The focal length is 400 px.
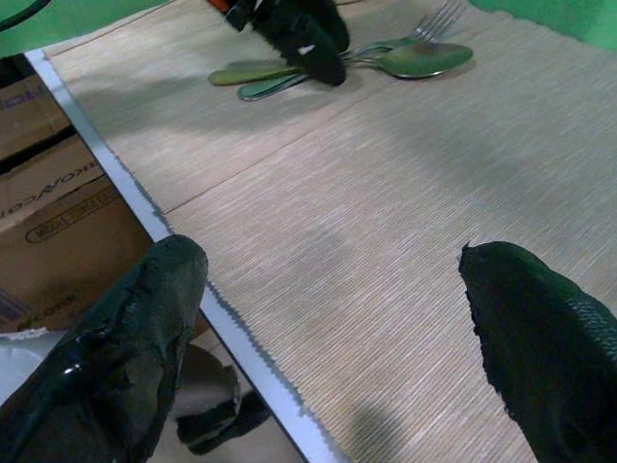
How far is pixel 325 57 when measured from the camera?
25.7cm

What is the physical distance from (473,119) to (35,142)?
580mm

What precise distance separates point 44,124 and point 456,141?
600 mm

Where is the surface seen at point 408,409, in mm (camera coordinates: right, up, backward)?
(38, -68, -151)

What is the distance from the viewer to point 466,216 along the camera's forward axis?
0.204 meters

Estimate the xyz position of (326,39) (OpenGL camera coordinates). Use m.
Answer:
(0.012, 0.123, -0.249)

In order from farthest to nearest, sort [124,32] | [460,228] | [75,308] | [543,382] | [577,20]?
[75,308] → [124,32] → [577,20] → [460,228] → [543,382]

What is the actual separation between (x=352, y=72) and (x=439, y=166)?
4.42 inches

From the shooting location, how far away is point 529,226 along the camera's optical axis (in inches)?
7.76

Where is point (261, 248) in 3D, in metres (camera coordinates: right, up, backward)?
(-0.024, -0.009, -0.202)

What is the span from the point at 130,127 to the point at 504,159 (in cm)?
24.4

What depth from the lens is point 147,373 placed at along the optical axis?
6.7 centimetres

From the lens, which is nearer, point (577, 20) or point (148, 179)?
point (148, 179)

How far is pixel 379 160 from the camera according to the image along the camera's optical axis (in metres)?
0.233

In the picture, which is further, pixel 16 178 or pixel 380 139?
pixel 16 178

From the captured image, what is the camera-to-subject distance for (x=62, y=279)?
55.3 centimetres

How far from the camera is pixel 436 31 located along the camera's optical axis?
0.317m

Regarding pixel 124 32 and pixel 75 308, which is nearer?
pixel 124 32

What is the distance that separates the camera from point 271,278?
0.191 m

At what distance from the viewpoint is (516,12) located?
32.5cm

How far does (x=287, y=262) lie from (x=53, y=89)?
25.4 centimetres

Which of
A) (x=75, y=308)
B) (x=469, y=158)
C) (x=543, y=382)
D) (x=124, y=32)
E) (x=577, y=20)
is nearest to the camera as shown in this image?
(x=543, y=382)

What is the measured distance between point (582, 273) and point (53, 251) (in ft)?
1.878
